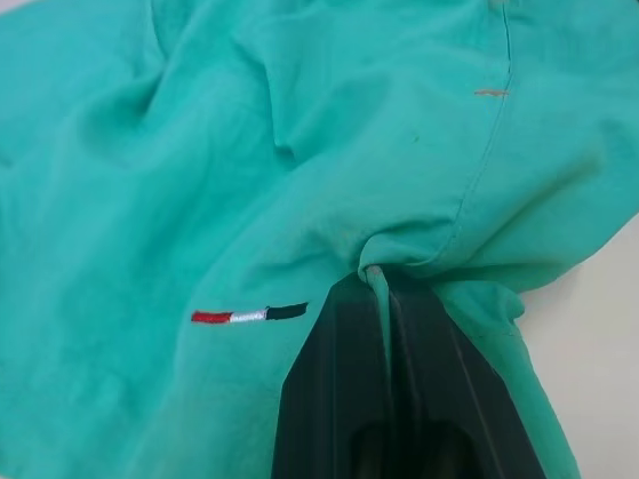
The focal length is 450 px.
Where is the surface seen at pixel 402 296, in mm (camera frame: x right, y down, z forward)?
(14, 10, 77)

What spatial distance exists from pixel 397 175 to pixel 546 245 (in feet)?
0.120

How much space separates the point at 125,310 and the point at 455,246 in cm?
9.9

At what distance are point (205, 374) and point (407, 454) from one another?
5.3cm

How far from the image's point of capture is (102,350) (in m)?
0.132

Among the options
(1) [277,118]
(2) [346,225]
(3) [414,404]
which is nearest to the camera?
(3) [414,404]

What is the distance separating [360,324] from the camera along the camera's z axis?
7.2 cm

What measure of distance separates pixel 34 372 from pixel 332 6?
16.9 centimetres

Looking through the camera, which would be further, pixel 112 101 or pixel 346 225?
pixel 112 101

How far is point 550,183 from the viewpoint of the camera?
95 mm

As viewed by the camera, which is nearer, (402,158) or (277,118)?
(402,158)

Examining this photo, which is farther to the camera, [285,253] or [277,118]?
[277,118]

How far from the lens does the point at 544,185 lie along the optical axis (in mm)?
95

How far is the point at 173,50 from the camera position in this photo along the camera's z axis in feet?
0.657

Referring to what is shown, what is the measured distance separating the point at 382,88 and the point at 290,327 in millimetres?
72

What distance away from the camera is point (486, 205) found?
9.2 centimetres

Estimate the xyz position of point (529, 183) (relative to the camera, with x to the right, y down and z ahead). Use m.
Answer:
(0.045, -0.012, 0.094)

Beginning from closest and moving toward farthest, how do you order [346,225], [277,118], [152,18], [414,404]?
[414,404], [346,225], [277,118], [152,18]

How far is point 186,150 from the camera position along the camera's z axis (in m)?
0.152

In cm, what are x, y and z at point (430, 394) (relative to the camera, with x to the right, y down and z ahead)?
(1.5, 2.1, 6.0)

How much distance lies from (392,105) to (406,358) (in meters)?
0.075

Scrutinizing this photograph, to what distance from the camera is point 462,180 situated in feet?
0.317

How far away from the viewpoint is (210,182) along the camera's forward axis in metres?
0.150
